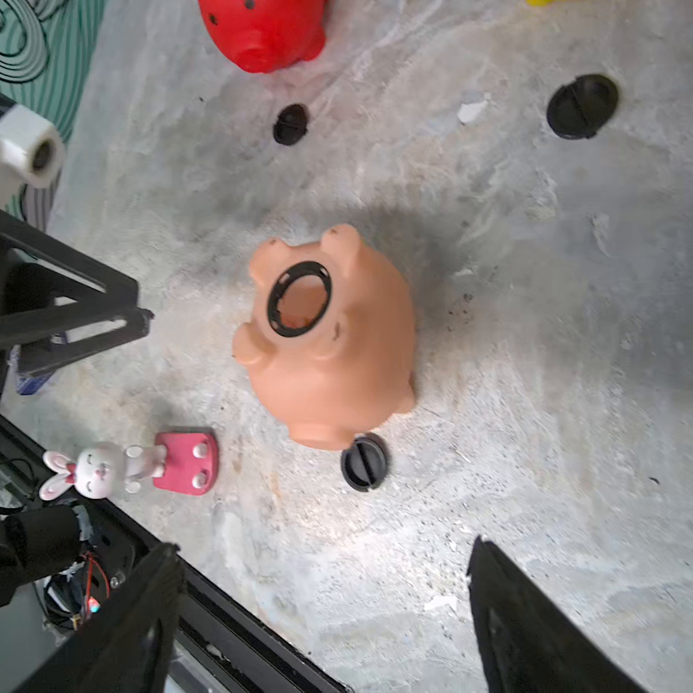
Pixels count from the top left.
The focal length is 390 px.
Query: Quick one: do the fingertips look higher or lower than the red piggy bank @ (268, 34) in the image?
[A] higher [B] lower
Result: B
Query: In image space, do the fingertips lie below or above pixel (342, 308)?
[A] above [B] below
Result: B
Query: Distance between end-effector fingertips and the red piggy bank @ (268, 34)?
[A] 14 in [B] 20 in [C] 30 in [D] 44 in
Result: A
